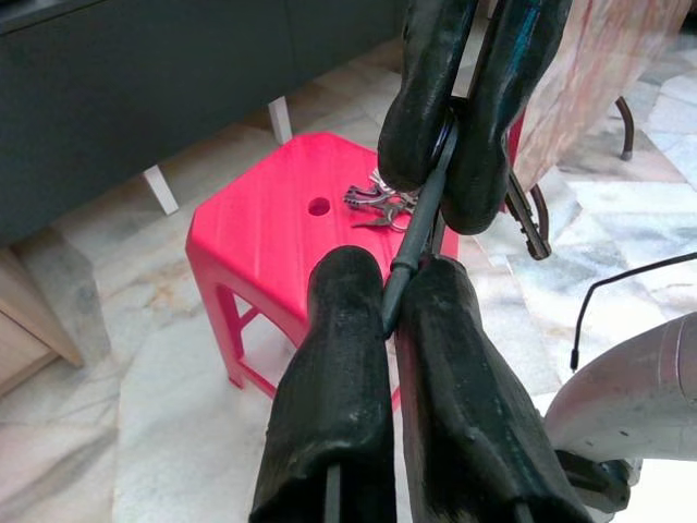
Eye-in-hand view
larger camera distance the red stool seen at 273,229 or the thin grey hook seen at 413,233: red stool
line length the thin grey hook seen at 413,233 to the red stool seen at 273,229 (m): 0.46
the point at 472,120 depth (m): 0.10
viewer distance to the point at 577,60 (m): 0.71
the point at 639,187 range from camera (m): 1.17
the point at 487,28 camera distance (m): 0.11
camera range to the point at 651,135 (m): 1.30
